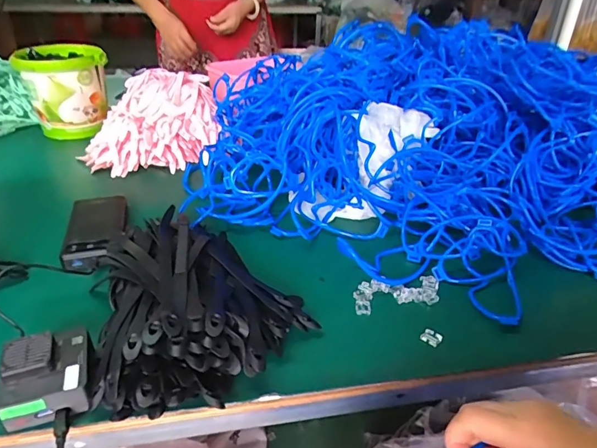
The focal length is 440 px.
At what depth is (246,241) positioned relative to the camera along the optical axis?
0.630 m

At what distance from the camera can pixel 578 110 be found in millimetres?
641

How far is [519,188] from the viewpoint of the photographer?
25.73 inches

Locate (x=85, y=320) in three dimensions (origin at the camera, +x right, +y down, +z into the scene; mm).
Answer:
(-243, 110, 508)

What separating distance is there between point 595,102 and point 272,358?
22.24 inches

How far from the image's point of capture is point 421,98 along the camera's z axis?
71.2 cm

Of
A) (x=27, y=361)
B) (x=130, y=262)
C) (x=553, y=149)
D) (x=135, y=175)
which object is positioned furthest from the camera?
(x=135, y=175)

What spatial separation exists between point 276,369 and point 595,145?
0.565 m

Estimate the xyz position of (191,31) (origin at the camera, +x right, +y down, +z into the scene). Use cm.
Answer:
(-35.1, -63.3, 147.0)

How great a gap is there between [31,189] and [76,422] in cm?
72.0

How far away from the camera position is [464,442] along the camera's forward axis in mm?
299

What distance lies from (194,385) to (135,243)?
202mm

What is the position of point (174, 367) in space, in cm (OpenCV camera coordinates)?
(-11.0, 12.8, 39.4)

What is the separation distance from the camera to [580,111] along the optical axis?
0.639 m

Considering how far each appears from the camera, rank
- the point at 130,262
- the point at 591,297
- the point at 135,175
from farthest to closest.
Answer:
the point at 135,175 → the point at 591,297 → the point at 130,262

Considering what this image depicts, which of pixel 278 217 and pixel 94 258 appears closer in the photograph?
pixel 94 258

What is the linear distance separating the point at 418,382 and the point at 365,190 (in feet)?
0.958

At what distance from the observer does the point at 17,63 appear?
2.894 feet

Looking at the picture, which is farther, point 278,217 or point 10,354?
point 278,217

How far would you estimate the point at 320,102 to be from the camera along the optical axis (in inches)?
27.31

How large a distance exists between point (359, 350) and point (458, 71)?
535 mm

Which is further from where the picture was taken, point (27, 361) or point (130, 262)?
point (130, 262)

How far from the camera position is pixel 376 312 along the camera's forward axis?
50.9 cm
